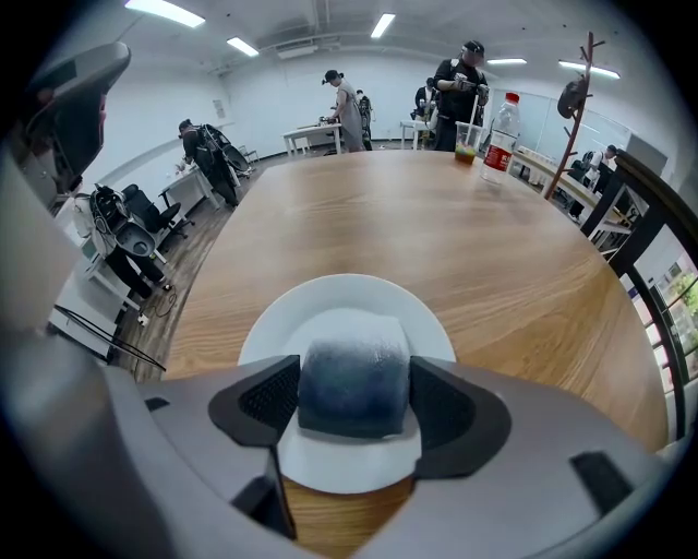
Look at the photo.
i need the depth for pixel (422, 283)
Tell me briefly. Estimated at 0.152 m.
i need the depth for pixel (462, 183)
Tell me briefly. Estimated at 0.296 m.
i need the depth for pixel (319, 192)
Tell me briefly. Estimated at 0.291 m.
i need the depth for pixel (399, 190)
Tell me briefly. Estimated at 0.275 m.
